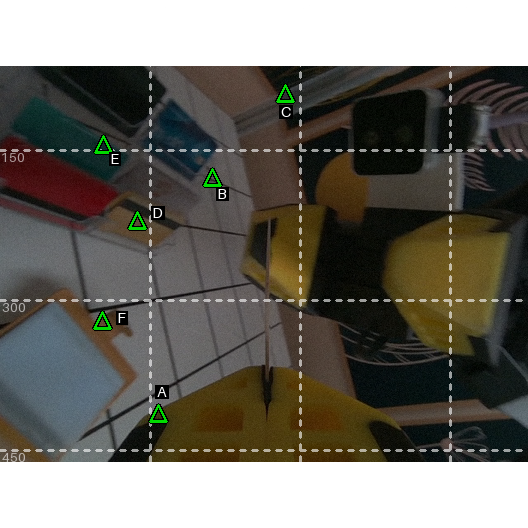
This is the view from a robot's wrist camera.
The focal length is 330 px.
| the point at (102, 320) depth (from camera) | 27 centimetres |
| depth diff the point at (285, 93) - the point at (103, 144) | 51 centimetres |
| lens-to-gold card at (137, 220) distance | 34 centimetres |
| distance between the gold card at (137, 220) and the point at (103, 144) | 9 centimetres |
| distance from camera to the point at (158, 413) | 7 centimetres |
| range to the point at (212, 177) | 60 centimetres |
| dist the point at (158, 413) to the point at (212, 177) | 57 centimetres |
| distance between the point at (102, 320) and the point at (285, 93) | 71 centimetres |
